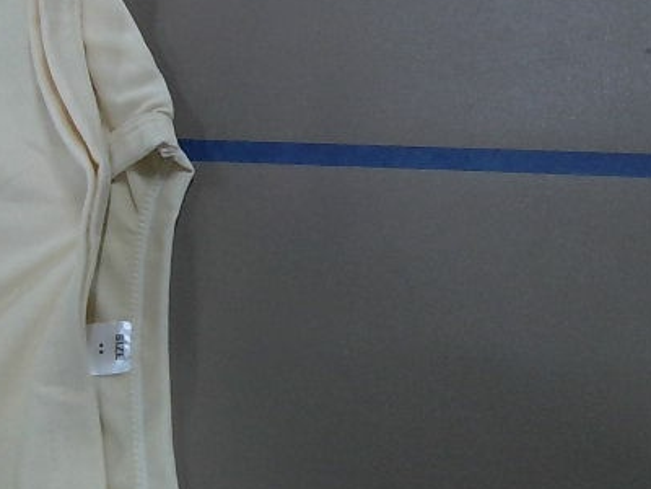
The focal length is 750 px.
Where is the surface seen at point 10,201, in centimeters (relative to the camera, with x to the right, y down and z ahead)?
(-13.8, -1.9, 32.9)

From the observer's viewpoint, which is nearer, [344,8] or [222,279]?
[222,279]

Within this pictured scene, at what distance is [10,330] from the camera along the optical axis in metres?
0.31

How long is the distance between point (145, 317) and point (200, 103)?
97 millimetres

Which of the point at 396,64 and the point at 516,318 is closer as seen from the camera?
the point at 516,318

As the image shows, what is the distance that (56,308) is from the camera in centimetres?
31.3

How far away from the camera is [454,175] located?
31.0 cm

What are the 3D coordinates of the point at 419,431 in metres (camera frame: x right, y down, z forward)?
(0.035, 0.069, 0.286)

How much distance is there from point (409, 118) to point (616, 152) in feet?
0.28

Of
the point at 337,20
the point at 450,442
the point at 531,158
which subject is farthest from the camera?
the point at 337,20

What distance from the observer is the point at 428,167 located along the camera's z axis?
31.2 cm

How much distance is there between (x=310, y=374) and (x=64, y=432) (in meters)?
0.10

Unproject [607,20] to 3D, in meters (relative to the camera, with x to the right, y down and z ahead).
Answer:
(0.122, -0.096, 0.319)

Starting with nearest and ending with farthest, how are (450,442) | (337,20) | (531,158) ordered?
(450,442) < (531,158) < (337,20)

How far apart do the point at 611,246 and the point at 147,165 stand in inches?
7.68

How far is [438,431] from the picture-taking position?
0.28 metres

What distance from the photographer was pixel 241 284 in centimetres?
30.8

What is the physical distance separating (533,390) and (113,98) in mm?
213

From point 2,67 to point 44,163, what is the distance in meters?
0.06

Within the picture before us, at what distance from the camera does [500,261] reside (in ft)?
0.98

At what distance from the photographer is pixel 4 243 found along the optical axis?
323mm

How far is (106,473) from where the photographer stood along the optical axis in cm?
29.3
